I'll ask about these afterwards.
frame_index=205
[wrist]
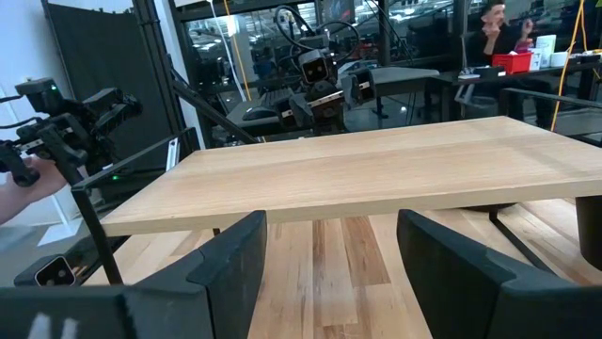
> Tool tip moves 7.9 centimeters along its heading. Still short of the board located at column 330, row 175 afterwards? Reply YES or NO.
YES.
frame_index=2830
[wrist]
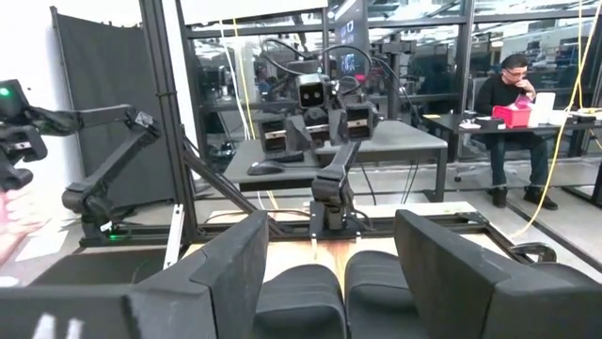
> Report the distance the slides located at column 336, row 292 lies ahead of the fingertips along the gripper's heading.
13.5 centimeters.
